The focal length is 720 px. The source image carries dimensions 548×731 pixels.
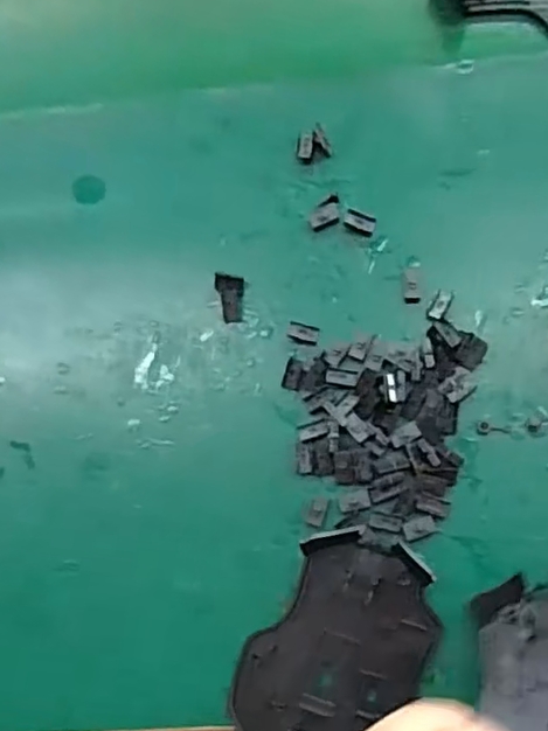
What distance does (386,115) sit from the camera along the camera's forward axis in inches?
14.15

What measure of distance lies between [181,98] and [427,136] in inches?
4.69

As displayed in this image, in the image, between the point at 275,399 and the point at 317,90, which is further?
the point at 317,90

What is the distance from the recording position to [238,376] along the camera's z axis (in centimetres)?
34.2

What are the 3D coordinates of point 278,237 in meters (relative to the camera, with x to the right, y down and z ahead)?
(0.004, -0.057, 0.354)

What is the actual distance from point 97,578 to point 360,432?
0.448 ft

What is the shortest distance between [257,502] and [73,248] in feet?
0.50

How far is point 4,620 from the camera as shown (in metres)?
0.34

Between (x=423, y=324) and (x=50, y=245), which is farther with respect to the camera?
(x=50, y=245)

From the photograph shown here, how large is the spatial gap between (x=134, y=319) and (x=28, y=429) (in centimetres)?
7.1

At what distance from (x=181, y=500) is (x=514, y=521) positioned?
5.94 inches

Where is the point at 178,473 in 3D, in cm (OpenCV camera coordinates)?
(-4.4, 5.1, 33.7)

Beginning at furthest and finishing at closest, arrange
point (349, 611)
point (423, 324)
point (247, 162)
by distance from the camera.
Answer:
1. point (247, 162)
2. point (423, 324)
3. point (349, 611)

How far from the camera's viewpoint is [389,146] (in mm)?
353

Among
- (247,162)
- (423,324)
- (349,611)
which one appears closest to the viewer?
(349,611)

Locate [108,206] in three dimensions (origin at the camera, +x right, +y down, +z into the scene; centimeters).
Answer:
(-7.7, -7.2, 37.5)

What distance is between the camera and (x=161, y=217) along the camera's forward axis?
1.202 feet

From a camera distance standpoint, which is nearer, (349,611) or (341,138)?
(349,611)

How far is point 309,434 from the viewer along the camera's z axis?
1.060 feet

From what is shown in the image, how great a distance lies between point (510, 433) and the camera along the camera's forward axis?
0.31 m

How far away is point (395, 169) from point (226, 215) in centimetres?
8.1

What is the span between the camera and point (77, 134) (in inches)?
15.18

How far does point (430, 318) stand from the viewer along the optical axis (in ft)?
1.07
